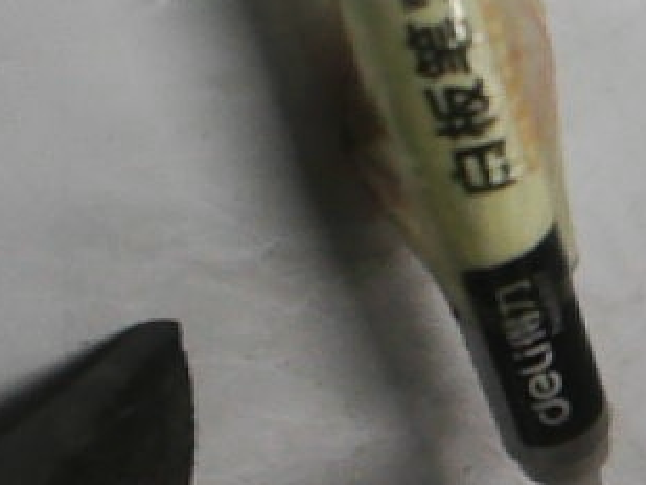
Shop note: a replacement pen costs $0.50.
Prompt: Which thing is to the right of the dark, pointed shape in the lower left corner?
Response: A marker pen is to the right of the dark, pointed shape.

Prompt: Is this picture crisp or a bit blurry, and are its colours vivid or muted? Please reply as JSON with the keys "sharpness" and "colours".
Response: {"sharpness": "a bit blurry", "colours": "muted"}

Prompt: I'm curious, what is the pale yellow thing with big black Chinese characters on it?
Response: It is a deli whiteboard marker.

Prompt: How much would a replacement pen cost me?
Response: $0.50

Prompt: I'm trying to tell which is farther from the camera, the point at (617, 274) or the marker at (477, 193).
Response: point at (617, 274)

